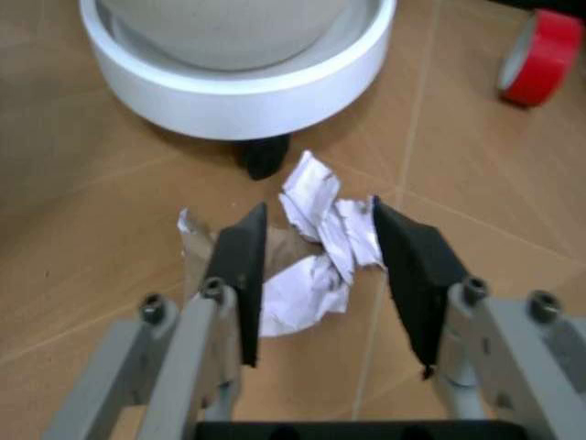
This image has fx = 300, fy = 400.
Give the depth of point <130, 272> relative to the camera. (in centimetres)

about 30 cm

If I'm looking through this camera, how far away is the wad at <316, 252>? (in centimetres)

about 32 cm

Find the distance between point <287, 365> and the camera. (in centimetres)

about 27 cm

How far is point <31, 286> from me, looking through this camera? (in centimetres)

about 29 cm

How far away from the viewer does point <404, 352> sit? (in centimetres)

about 28 cm

